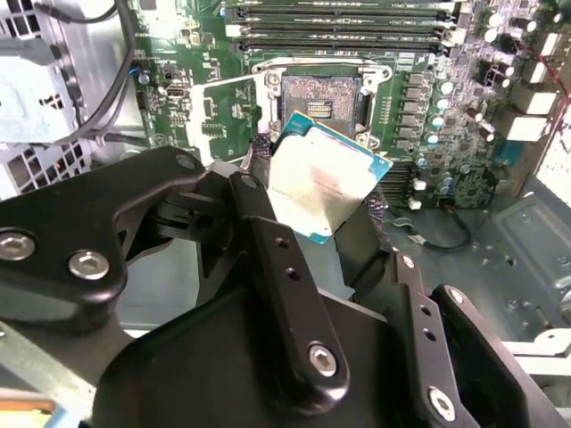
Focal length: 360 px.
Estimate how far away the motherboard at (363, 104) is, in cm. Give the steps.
True span ≈ 30.6 cm
Edge pixels: (138, 104), (560, 104)
Span in the image = 560 − 138 = 422 px
Distance from the camera = focal length × true span / span in the image = 360 × 30.6 / 422 = 26.1 cm
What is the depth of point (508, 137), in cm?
25.5
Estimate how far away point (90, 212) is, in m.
0.071
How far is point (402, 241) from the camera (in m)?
0.296
